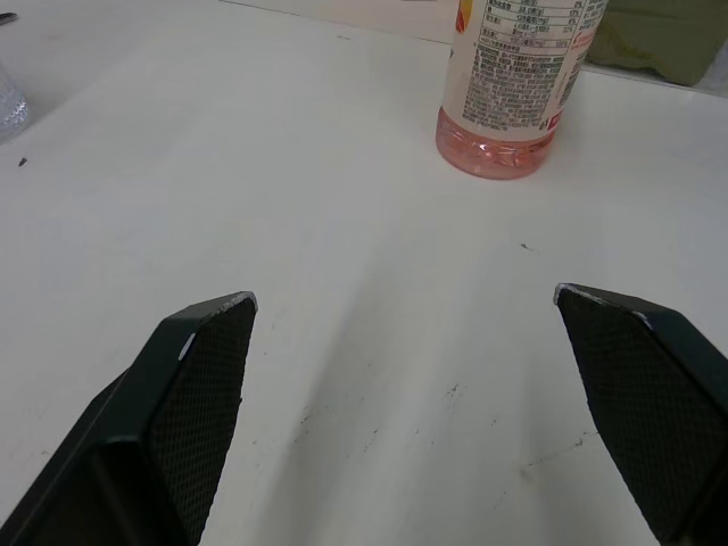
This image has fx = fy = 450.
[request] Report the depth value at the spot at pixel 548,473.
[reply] Around 5.3 in.
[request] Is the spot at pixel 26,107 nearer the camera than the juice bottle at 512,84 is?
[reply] No.
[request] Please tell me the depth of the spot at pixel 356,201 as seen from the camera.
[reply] Around 8.6 in.
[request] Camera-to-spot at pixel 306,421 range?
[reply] Around 5.8 in.
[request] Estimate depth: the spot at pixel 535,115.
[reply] Around 8.2 in.
